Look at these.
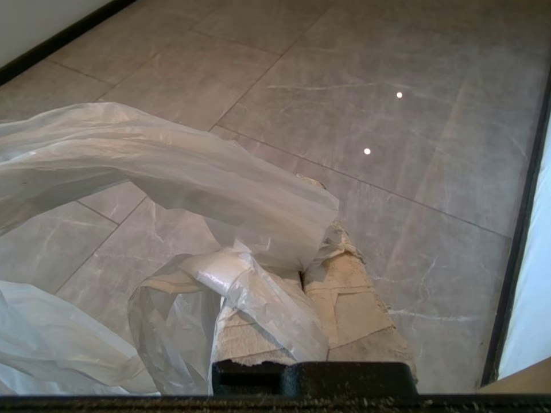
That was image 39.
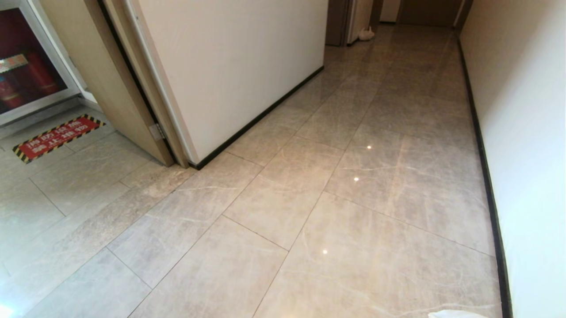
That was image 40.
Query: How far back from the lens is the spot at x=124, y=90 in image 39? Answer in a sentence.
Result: Its depth is about 1209 mm.
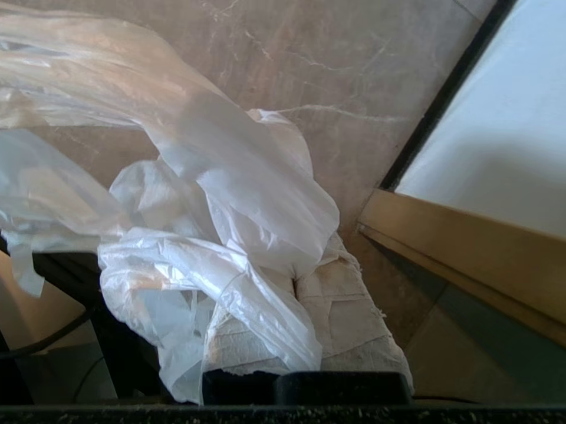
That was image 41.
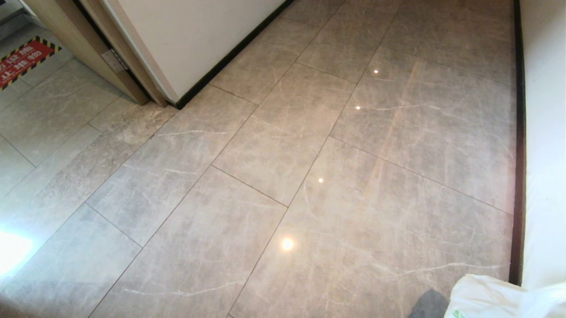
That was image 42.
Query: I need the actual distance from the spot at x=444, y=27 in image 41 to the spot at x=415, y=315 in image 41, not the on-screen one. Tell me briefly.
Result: Best guess: 585 mm.
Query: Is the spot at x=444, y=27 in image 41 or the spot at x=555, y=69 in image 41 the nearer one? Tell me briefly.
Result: The spot at x=555, y=69 in image 41, I think.
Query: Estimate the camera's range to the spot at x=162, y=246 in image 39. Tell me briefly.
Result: 844 mm or so.
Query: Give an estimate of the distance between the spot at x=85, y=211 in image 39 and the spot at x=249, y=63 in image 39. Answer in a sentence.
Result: That's roughly 754 mm.
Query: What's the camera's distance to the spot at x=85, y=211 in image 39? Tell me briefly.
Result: 906 mm.
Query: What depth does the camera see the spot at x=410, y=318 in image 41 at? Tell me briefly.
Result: About 854 mm.
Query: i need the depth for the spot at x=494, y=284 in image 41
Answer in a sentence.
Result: The depth is 419 mm.
